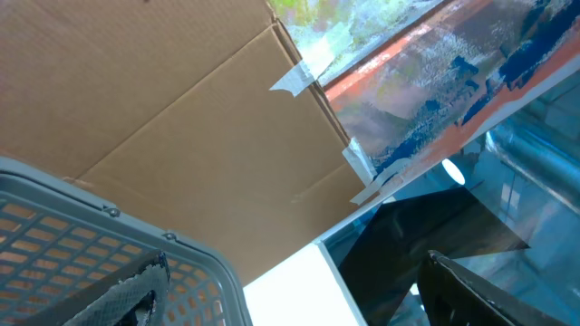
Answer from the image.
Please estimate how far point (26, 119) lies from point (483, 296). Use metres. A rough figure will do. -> Roughly 0.53 m
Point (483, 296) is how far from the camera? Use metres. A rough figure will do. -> Roughly 0.06 m
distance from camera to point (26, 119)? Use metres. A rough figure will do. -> Roughly 0.40 m
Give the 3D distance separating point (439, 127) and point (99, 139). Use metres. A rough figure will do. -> Roughly 0.76 m
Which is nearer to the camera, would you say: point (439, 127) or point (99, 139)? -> Point (99, 139)
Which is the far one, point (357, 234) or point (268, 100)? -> Point (357, 234)
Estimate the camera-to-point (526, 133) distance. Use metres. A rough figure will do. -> Roughly 2.48 m
